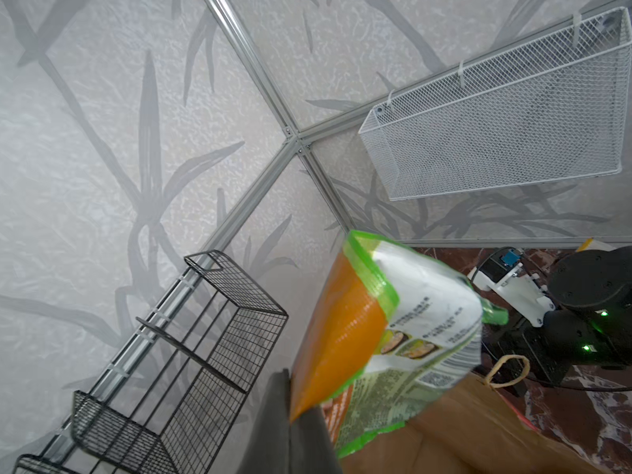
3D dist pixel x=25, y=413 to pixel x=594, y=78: 948 mm
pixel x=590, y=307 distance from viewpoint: 261 mm
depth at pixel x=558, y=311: 344 mm
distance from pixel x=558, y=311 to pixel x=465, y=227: 443 mm
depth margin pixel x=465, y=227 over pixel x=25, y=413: 411 mm
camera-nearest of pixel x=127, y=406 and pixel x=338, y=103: pixel x=127, y=406
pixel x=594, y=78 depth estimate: 427 mm
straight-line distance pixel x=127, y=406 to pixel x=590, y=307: 642 mm
